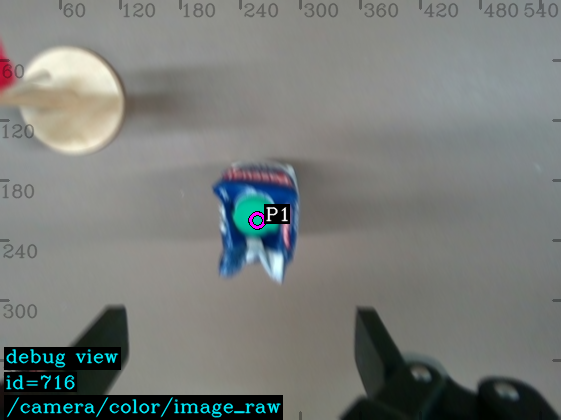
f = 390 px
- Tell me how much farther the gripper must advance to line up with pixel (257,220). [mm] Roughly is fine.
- 128 millimeters.
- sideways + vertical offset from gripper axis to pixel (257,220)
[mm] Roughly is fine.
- 4 millimeters right, 25 millimeters up.
